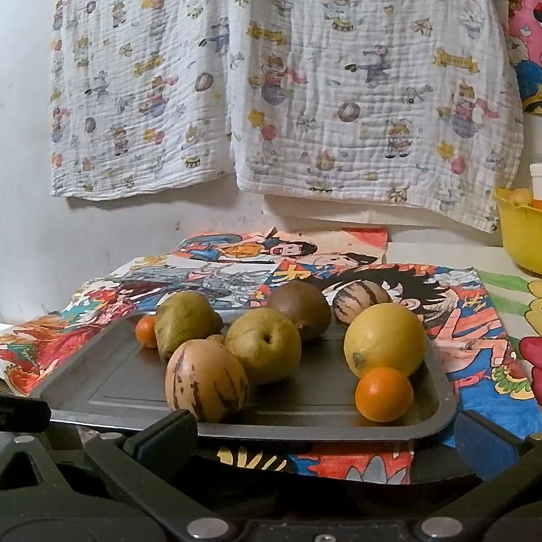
Give your best guess for how wide the small orange fruit at (384, 391) is. Answer in centimeters. Answer in a sentence.
=> A grasp on the small orange fruit at (384, 391) requires a jaw opening of about 3.4 cm.
How far is the dark metal tray from me, looking through this camera (centimeters)? Answer in a sentence.
=> The z-distance from the camera to the dark metal tray is 28.2 cm.
What distance is there between the large yellow citrus fruit at (384, 335) and the dark metal tray at (109, 383) (centimeters)? Answer in a sentence.
=> The distance separating the large yellow citrus fruit at (384, 335) and the dark metal tray at (109, 383) is roughly 21.7 cm.
